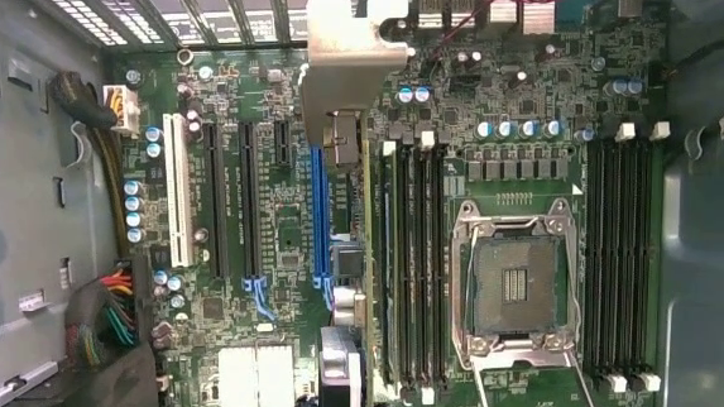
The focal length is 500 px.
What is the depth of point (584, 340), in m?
0.305
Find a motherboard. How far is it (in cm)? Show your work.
Pixel: (512, 200)
Edge pixels: (129, 233), (658, 247)
Size in pixels = √((658 - 129)² + (247 - 233)²) = 529 px
Physical size ≈ 31.6 cm
Distance from the camera = focal length · physical size / size in pixels = 500 · 31.6 / 529 = 29.9 cm
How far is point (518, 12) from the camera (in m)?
0.260
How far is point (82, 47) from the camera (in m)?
0.260
